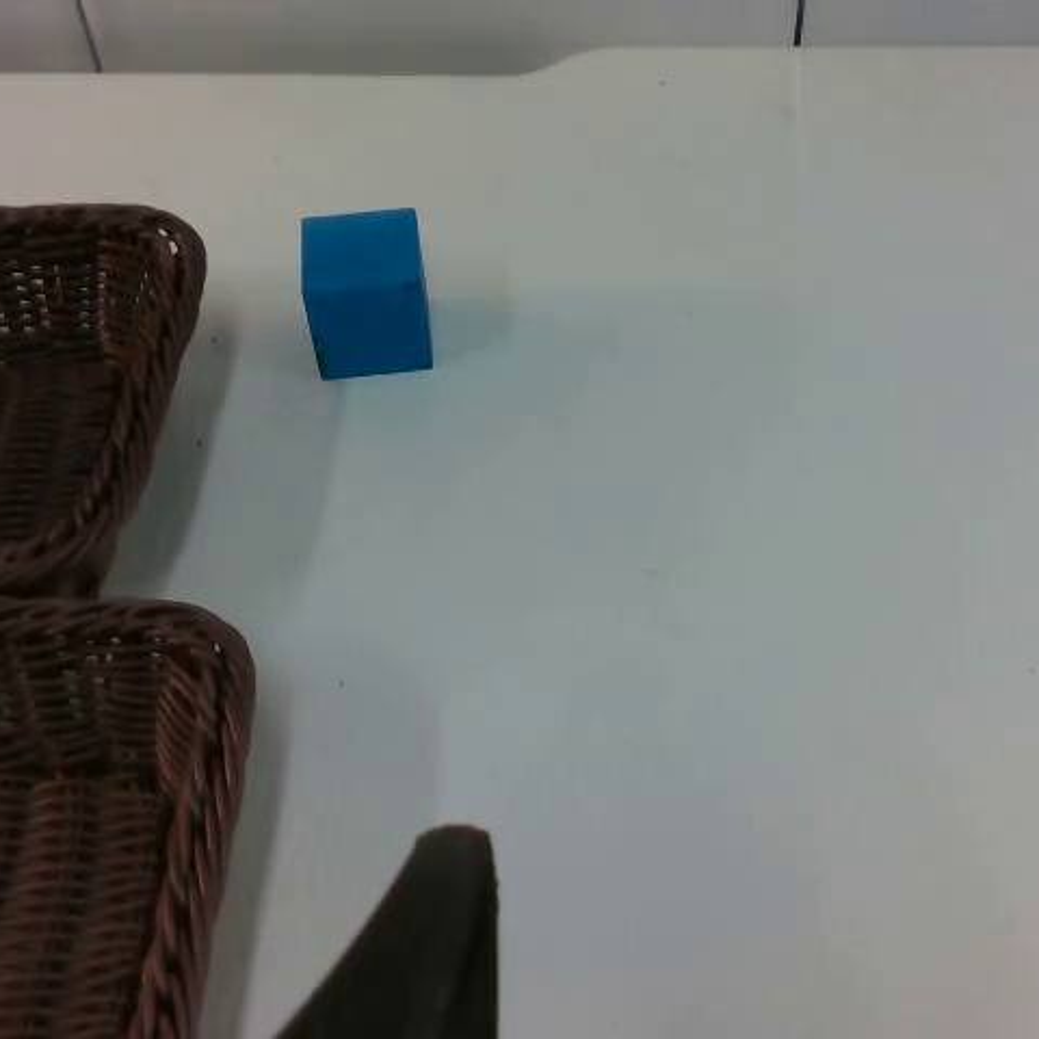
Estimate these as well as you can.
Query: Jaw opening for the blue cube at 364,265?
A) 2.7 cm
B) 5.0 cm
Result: B)
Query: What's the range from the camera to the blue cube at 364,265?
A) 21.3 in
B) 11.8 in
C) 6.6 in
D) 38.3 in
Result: A)
